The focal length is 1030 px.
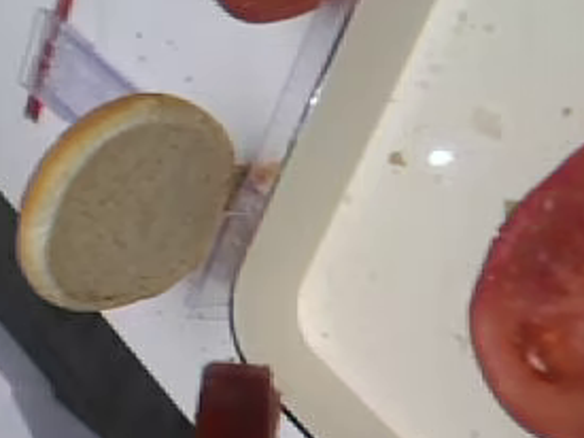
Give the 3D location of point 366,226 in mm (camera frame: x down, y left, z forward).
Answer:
(3, -25, 348)

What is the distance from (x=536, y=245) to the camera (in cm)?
27.3

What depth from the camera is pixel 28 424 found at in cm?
46.8

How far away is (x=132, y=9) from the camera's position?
44.1cm

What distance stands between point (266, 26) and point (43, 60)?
0.442ft

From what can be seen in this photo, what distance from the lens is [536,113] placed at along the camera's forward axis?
306 millimetres

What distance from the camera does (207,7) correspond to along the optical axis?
0.408 metres

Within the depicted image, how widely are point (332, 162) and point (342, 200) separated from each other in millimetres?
16

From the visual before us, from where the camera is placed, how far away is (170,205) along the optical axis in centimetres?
36.7

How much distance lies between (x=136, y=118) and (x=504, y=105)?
113 mm

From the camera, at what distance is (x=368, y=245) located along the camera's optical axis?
34.7 cm

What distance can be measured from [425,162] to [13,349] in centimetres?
24.9

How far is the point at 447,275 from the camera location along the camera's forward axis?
0.326 metres

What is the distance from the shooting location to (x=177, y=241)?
0.381 m

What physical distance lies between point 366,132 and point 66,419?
227 mm

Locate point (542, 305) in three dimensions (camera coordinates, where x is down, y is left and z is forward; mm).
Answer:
(22, -64, 268)

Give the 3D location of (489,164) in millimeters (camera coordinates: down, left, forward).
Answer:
(-16, -59, 316)
